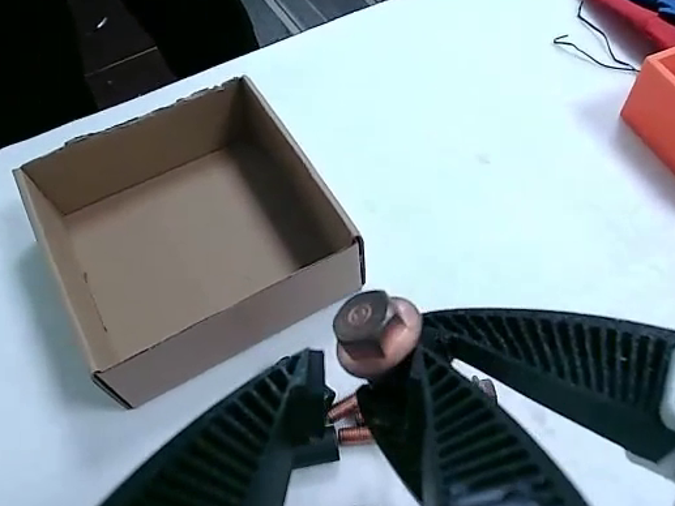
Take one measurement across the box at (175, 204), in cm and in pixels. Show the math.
True size ~ 15.9 cm
Opposite edges: (133, 120), (247, 348)
Size in the image = sqrt((247 - 133)**2 + (348 - 120)**2) = 255 px
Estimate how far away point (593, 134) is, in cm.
40.9
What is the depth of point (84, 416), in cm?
32.2
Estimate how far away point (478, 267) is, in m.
0.360
